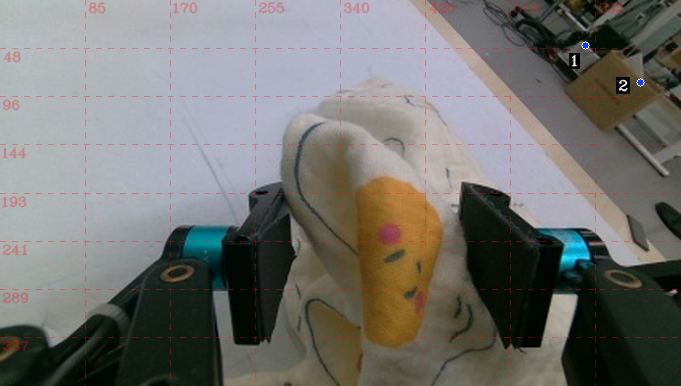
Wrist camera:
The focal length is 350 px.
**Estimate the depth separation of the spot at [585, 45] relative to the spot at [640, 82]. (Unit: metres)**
0.375

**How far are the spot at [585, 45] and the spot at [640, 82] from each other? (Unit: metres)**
0.557

